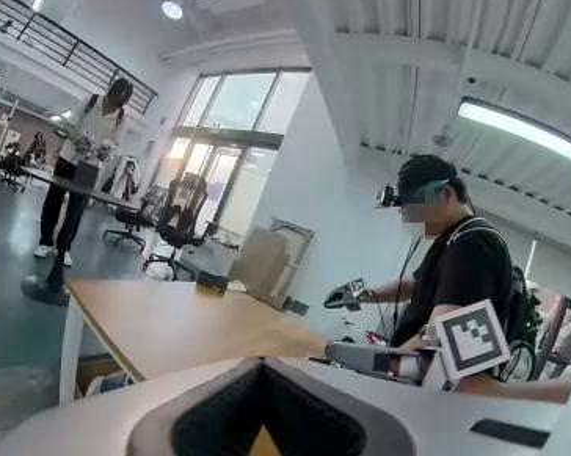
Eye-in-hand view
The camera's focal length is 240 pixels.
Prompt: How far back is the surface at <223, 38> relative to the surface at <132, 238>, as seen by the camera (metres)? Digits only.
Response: 1.63

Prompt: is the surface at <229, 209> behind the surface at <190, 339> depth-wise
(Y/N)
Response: Y.

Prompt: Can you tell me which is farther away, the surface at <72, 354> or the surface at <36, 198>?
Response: surface at <36, 198>

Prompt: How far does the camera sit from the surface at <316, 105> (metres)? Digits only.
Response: 3.86

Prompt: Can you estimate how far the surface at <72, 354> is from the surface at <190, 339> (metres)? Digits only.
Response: 0.52

